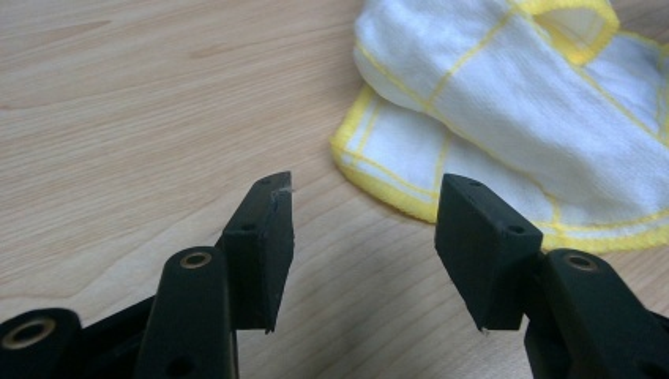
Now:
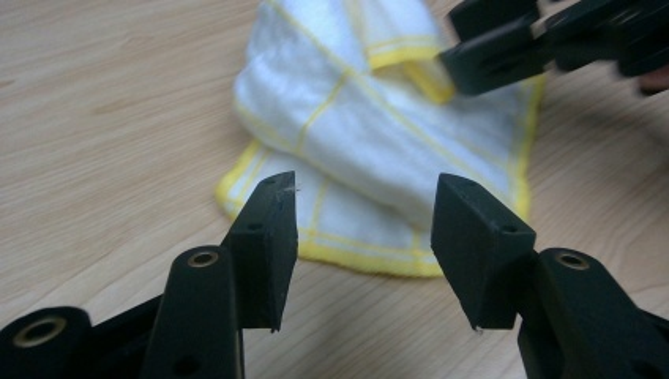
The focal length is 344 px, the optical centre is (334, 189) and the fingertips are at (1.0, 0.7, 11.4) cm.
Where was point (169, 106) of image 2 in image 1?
[269, 54]
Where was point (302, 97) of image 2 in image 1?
[448, 39]
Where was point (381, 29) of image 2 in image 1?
out of view
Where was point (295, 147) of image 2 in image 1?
[428, 98]
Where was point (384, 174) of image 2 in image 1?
[543, 131]
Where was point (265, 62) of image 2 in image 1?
[401, 1]
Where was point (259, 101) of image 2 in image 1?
[391, 45]
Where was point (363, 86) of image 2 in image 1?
[530, 27]
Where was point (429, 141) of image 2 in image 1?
[606, 94]
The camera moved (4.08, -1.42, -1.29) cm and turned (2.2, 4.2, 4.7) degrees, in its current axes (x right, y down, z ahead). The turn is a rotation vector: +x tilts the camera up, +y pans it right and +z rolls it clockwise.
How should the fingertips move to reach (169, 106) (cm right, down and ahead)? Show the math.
Match in image 1: (269, 54)
Lens distortion: small
Without the rotation = (269, 54) rotated by (-2.2, -4.2, -4.7) degrees = (233, 74)
Shift in x = 233 - 169 = 64 px
Pixels from centre = 233 - 334 = -101 px
Depth = (focal length * move right - pixels from centre * move ahead) / shift = (344 * 4.08 - (-101) * (-1.29)) / 64 = (1403.52 - 130.29) / 64 = 1273.23 / 64 = 19.9 cm
Right of the camera = (x - centre x) * depth / focal length = (169 - 334) * 19.9 / 344 = -9.5 cm
Down from the camera = (y - centre y) * depth / focal length = (106 - 189) * 19.9 / 344 = -4.8 cm
From the fingertips = (right, down, depth) - fingertips = (-9.5, -4.8, 19.9) - (1.0, 0.7, 11.4) = (-10.5, -5.5, 8.5) cm
Between the fingers? no
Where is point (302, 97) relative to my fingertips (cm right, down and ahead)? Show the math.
Match in image 1: (448, 39)
Lens distortion: small
Without the rotation = (448, 39) rotated by (-2.2, -4.2, -4.7) degrees = (408, 50)
Shift in x = 408 - 302 = 106 px
Pixels from centre = 408 - 334 = 74 px
Depth = (focal length * move right - pixels from centre * move ahead) / shift = (344 * 4.08 - 74 * (-1.29)) / 106 = (1403.52 - (-95.46)) / 106 = 1498.98 / 106 = 14.1 cm
Right of the camera = (x - centre x) * depth / focal length = (302 - 334) * 14.1 / 344 = -1.3 cm
Down from the camera = (y - centre y) * depth / focal length = (97 - 189) * 14.1 / 344 = -3.8 cm
From the fingertips = (right, down, depth) - fingertips = (-1.3, -3.8, 14.1) - (1.0, 0.7, 11.4) = (-2.3, -4.5, 2.7) cm
Between the fingers? no
